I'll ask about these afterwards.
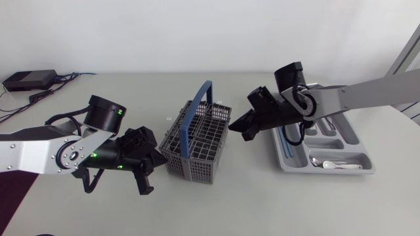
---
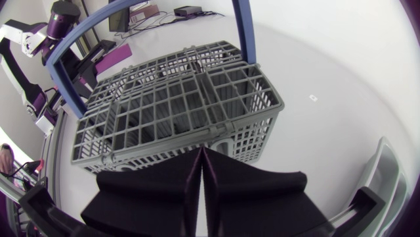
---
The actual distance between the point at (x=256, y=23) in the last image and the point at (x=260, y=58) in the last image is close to 14.7 in.
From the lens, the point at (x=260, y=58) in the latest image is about 15.0 in away.
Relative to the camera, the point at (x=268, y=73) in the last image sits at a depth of 13.1 in.
